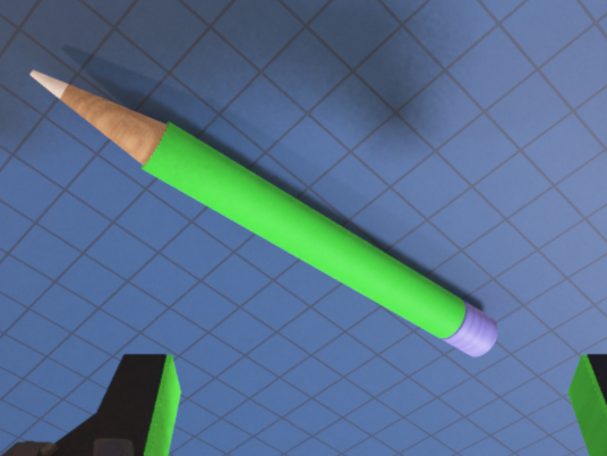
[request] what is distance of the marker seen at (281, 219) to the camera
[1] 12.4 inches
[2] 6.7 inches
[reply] [2] 6.7 inches
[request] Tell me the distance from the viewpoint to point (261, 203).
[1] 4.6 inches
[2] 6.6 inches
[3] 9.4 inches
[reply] [2] 6.6 inches
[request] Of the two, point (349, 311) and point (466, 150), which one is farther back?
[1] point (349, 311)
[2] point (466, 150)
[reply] [1] point (349, 311)
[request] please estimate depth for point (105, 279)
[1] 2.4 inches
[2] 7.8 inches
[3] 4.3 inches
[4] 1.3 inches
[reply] [2] 7.8 inches
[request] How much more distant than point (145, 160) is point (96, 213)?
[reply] 1.0 inches
